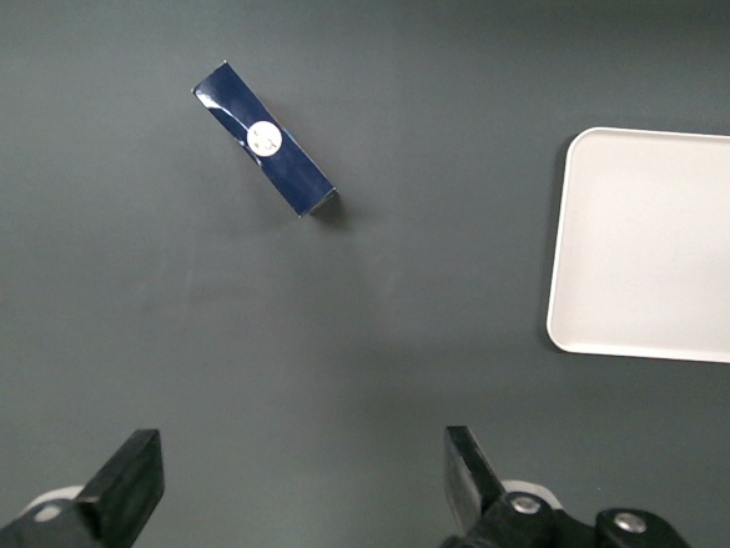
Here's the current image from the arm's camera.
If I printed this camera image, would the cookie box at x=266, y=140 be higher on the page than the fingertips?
yes
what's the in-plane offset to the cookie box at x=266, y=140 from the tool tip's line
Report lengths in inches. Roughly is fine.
2 left, 5 up
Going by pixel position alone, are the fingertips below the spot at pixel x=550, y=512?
no
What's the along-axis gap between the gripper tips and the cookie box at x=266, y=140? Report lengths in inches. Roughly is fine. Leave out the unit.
12
